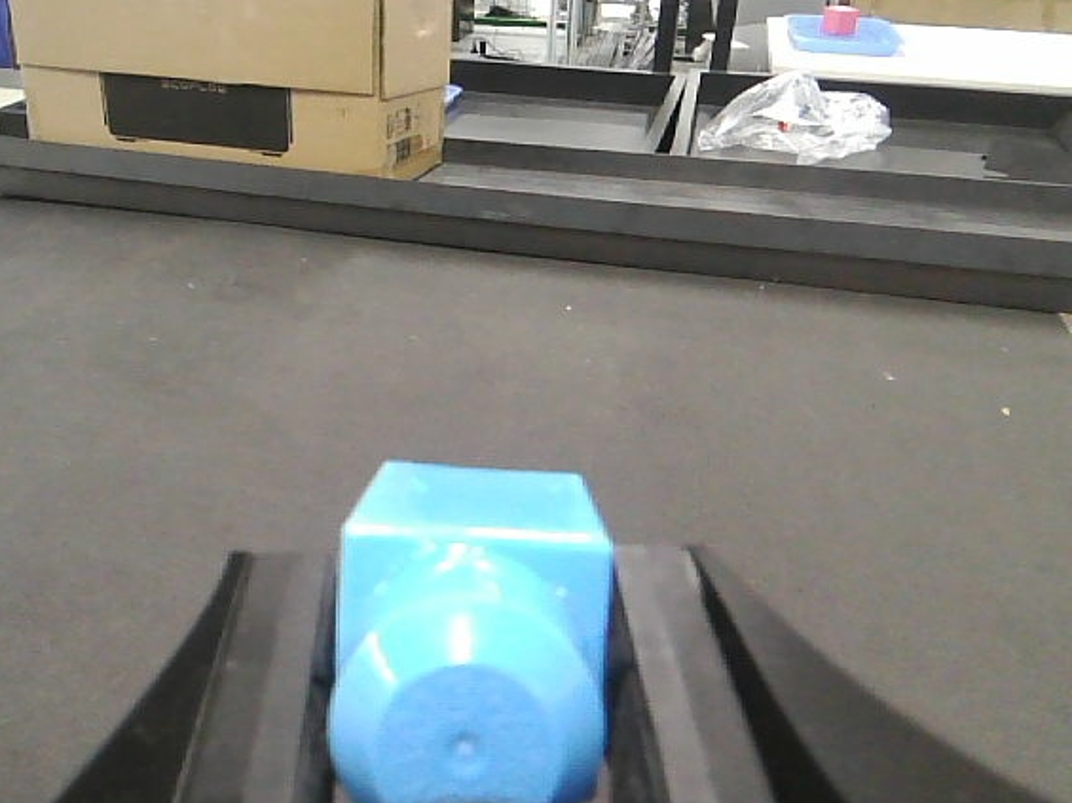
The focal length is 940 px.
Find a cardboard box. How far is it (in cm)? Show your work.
Pixel: (221, 54)
Edges: (14, 41), (447, 76)
Apparent size = sqrt((447 - 14)^2 + (76 - 41)^2) = 434 px
Real size: about 52.2 cm
Distance from the camera = focal length * real size / apparent size = 940 * 52.2 / 434 = 113.1 cm
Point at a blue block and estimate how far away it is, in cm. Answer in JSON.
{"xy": [465, 661], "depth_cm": 9.1}
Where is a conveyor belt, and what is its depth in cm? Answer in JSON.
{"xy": [145, 376], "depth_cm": 85.0}
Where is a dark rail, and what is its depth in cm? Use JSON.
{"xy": [617, 224], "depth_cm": 102.7}
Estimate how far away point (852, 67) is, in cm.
200.9
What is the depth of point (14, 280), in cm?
102.3
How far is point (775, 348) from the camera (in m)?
0.90
